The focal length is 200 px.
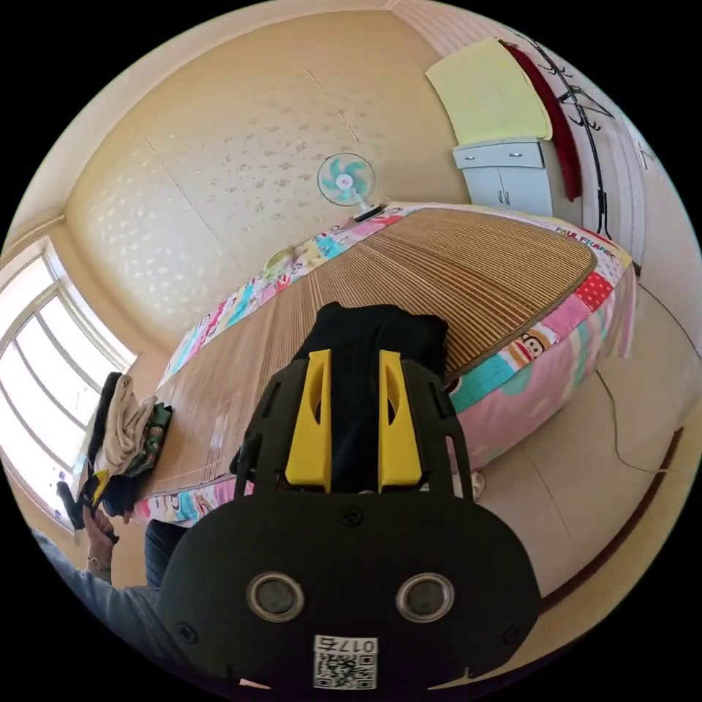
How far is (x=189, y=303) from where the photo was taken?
1.558 metres

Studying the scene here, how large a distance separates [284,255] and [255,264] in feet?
1.377

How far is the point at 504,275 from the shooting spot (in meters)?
0.313

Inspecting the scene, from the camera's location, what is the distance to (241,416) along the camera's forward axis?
0.440 m

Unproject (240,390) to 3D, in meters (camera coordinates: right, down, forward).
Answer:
(-0.308, 0.087, 0.523)

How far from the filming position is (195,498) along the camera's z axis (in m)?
0.336

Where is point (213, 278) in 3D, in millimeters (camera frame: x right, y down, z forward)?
(-1209, -709, 1493)

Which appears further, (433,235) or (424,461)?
(433,235)

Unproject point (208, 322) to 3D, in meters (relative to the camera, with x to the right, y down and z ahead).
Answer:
(-1.183, -0.298, 1.444)

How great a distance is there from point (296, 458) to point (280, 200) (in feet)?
5.974

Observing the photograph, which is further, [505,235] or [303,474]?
[505,235]

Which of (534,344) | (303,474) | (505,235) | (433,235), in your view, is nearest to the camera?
(303,474)

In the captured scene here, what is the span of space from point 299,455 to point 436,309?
0.359 metres

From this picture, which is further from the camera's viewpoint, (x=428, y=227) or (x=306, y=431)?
(x=428, y=227)

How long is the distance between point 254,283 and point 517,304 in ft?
5.370

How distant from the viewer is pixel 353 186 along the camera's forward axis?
107.4 centimetres

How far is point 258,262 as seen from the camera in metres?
1.521

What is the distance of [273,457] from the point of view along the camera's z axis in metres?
0.064

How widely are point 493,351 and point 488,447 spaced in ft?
0.426

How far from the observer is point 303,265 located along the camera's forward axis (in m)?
1.069

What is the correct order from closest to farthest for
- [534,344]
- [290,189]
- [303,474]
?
[303,474] < [534,344] < [290,189]

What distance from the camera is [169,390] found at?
93.9 cm

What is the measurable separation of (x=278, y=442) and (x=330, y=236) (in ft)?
4.903
